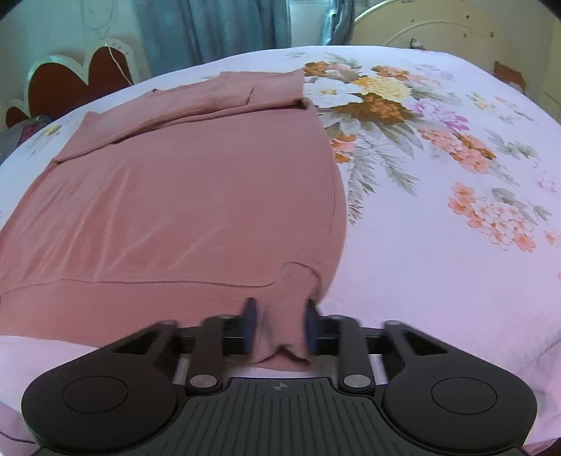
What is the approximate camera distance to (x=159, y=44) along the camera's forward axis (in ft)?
3.544

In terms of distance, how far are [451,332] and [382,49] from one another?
2.753 feet

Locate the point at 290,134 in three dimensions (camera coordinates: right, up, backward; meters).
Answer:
(0.015, 0.126, -0.288)

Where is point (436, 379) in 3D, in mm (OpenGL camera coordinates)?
(41, -35, -51)

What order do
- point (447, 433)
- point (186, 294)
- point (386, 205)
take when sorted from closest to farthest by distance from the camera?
1. point (447, 433)
2. point (186, 294)
3. point (386, 205)

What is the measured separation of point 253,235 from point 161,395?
0.154 metres

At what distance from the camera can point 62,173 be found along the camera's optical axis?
321 millimetres

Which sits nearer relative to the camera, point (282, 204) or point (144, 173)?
point (282, 204)

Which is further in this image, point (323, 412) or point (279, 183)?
point (279, 183)

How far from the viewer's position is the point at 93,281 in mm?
181

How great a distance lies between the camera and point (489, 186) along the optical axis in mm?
221

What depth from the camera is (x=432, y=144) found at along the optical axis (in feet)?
0.892

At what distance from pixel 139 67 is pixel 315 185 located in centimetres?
171.5

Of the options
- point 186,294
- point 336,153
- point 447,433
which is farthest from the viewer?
point 336,153

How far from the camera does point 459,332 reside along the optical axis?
13.8 cm

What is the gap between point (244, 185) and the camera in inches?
9.25

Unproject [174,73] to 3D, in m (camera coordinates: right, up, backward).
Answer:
(-0.306, 0.503, -0.618)

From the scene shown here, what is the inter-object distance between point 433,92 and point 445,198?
1.145 ft

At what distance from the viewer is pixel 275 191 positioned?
8.90 inches

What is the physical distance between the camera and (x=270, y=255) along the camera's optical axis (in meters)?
0.185

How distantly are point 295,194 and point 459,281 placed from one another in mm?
153

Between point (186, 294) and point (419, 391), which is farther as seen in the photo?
point (186, 294)

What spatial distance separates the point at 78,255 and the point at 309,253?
8.54 inches
